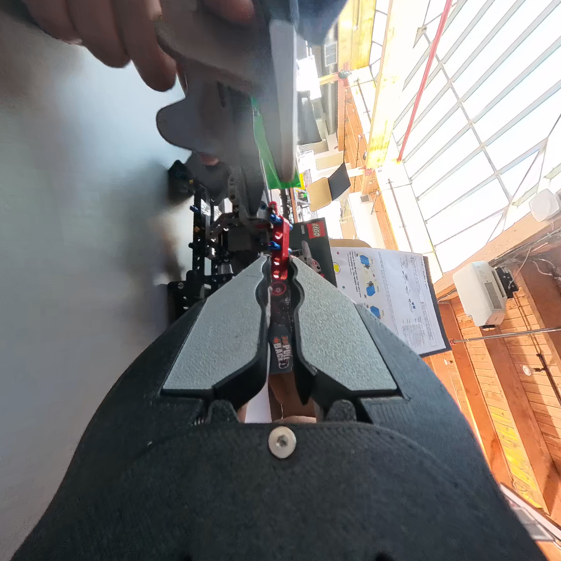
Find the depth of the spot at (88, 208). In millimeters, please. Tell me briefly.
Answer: 131 millimetres, roughly.
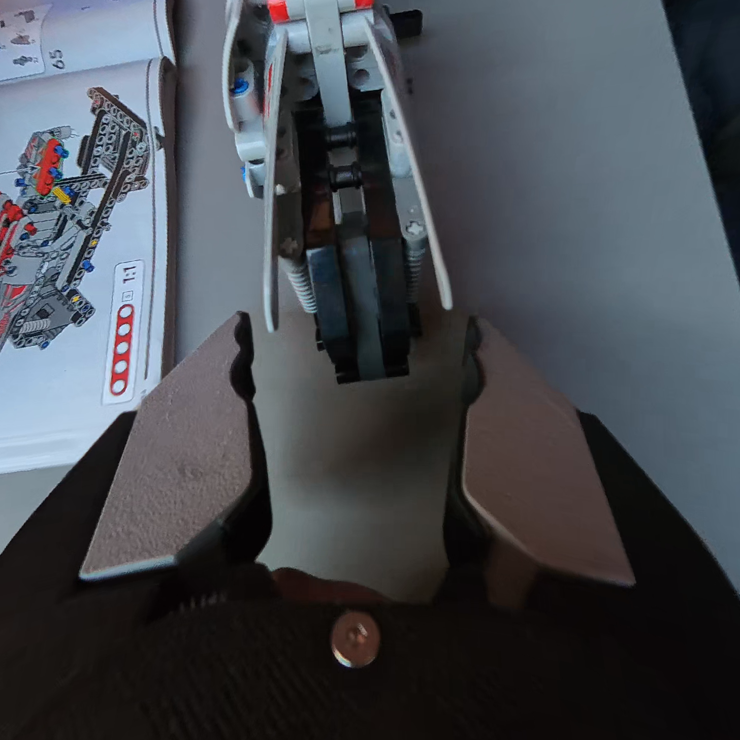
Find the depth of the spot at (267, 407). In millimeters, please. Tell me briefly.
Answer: 160 millimetres, roughly.
